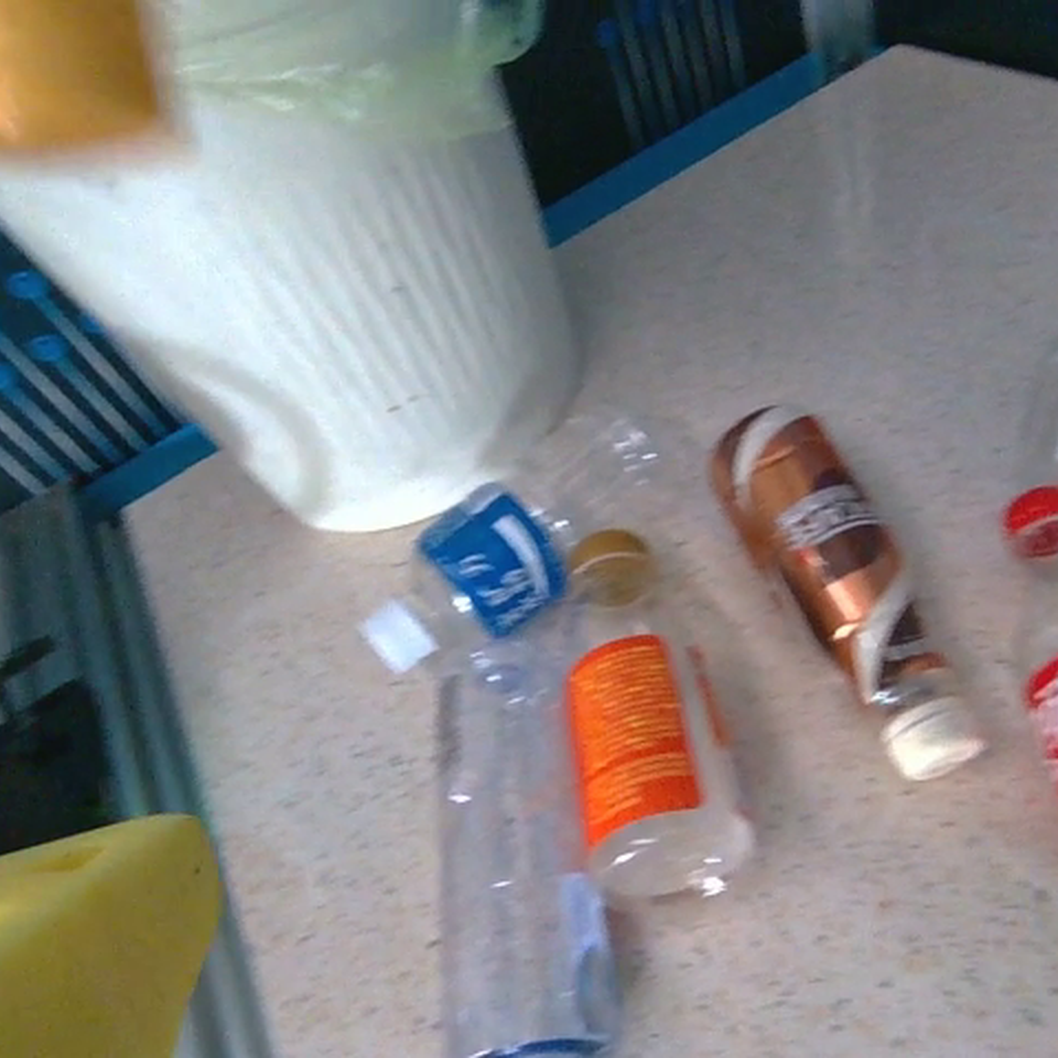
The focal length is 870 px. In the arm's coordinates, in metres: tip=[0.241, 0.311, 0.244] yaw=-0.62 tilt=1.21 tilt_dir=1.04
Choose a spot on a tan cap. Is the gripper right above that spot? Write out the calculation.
Tan cap: at (613, 567)
Going straight down, the gripper lands: below the image
Offset right in the image: about -0.057 m
Offset up in the image: about 0.207 m
Image right, in the arm's axes = (cos(yaw), sin(yaw)) = (cos(-0.62), sin(-0.62)) = (0.814, -0.581)
Image up, in the arm's axes = (-sin(yaw), cos(yaw)) = (0.581, 0.814)
Move = offset right * image right + offset up * image up = -0.057 * (0.814, -0.581) + 0.207 * (0.581, 0.814) = (0.074, 0.202) m
Target = tip + move = (0.241, 0.311) + (0.074, 0.202) = (0.315, 0.513) m
Distance to move = sqrt(0.074^2 + 0.202^2) = 0.215 m
Lined up (within 0.02 m)? 0.215 >= 0.02, so no
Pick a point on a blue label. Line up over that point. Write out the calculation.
Blue label: at (587, 935)
Going straight down, the gripper lands: below the image
Offset right in the image: about -0.071 m
Offset up in the image: about 0.062 m
Image right, in the arm's axes = (cos(yaw), sin(yaw)) = (cos(-0.62), sin(-0.62)) = (0.814, -0.581)
Image up, in the arm's axes = (-sin(yaw), cos(yaw)) = (0.581, 0.814)
Move = offset right * image right + offset up * image up = -0.071 * (0.814, -0.581) + 0.062 * (0.581, 0.814) = (-0.022, 0.092) m
Target = tip + move = (0.241, 0.311) + (-0.022, 0.092) = (0.219, 0.403) m
Distance to move = sqrt((-0.022)^2 + 0.092^2) = 0.095 m
Lined up before moving (within 0.02 m)? 0.095 >= 0.02, so no
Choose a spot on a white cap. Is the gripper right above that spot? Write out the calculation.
White cap: at (933, 741)
Going straight down, the gripper lands: below the image
Offset right in the image: about 0.057 m
Offset up in the image: about 0.114 m
Image right, in the arm's axes = (cos(yaw), sin(yaw)) = (cos(-0.62), sin(-0.62)) = (0.814, -0.581)
Image up, in the arm's axes = (-sin(yaw), cos(yaw)) = (0.581, 0.814)
Move = offset right * image right + offset up * image up = 0.057 * (0.814, -0.581) + 0.114 * (0.581, 0.814) = (0.113, 0.060) m
Target = tip + move = (0.241, 0.311) + (0.113, 0.060) = (0.354, 0.371) m
Distance to move = sqrt(0.113^2 + 0.060^2) = 0.128 m
Lined up (within 0.02 m)? 0.128 >= 0.02, so no
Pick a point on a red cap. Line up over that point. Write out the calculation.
Red cap: at (1045, 523)
Going straight down, the gripper lands: below the image
Offset right in the image: about 0.117 m
Offset up in the image: about 0.192 m
Image right, in the arm's axes = (cos(yaw), sin(yaw)) = (cos(-0.62), sin(-0.62)) = (0.814, -0.581)
Image up, in the arm's axes = (-sin(yaw), cos(yaw)) = (0.581, 0.814)
Move = offset right * image right + offset up * image up = 0.117 * (0.814, -0.581) + 0.192 * (0.581, 0.814) = (0.207, 0.088) m
Target = tip + move = (0.241, 0.311) + (0.207, 0.088) = (0.448, 0.399) m
Distance to move = sqrt(0.207^2 + 0.088^2) = 0.225 m
Lined up before moving (within 0.02 m)? 0.225 >= 0.02, so no
